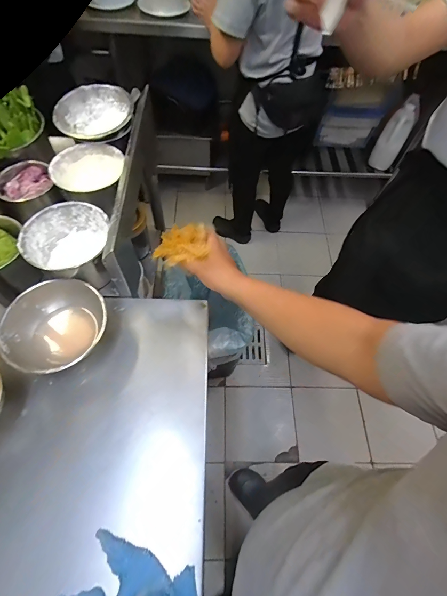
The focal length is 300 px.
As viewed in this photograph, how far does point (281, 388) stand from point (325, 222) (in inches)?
42.42

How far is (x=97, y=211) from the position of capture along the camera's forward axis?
59.6cm

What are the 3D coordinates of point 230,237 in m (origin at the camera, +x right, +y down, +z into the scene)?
(0.043, -0.358, 1.780)

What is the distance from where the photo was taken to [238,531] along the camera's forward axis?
3.683ft

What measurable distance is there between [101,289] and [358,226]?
2.206 ft

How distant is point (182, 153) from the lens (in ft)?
5.590

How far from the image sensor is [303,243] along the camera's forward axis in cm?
185.9

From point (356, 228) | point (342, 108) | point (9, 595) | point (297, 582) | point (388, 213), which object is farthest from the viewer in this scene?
point (342, 108)

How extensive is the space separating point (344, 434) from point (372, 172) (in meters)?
1.420

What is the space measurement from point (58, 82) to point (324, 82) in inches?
46.05

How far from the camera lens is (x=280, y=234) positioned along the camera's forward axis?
6.102ft

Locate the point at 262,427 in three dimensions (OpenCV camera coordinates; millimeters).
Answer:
(172, 575, 1339)

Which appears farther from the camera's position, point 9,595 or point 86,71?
point 86,71

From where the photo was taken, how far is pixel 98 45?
1.221 m

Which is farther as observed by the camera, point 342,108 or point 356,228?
point 342,108

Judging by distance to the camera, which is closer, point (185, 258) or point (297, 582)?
point (297, 582)

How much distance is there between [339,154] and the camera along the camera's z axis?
1.808 metres

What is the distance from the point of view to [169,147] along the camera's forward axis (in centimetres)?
165.8

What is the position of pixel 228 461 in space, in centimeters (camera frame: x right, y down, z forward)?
(1.8, 66.8, 122.7)

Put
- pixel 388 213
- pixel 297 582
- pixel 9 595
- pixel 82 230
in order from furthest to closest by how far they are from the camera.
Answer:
pixel 388 213
pixel 82 230
pixel 9 595
pixel 297 582

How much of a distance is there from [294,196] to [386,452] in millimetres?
1442

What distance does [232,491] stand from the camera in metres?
1.186

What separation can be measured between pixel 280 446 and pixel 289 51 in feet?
4.858
